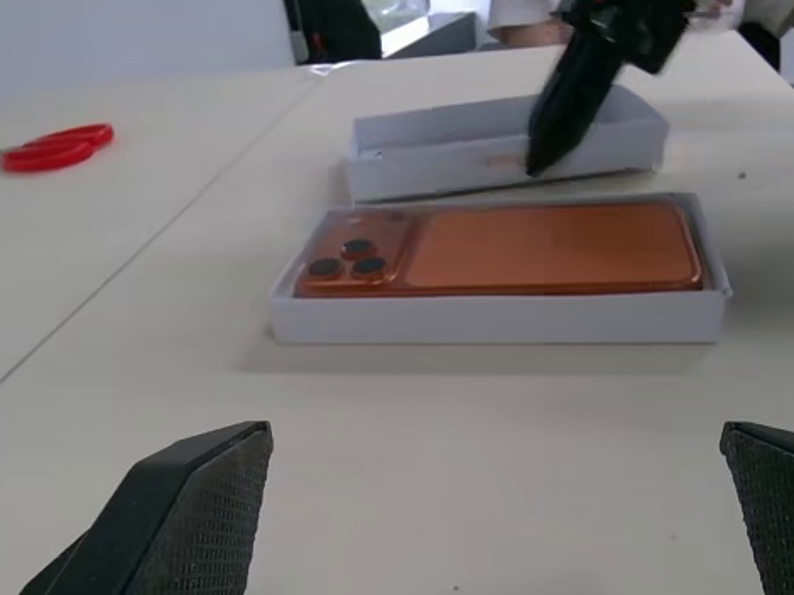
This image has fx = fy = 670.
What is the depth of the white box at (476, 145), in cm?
37.6
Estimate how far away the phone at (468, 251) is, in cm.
28.5
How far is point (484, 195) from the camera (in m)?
0.388
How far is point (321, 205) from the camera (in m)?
0.408
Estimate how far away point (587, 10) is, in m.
0.293
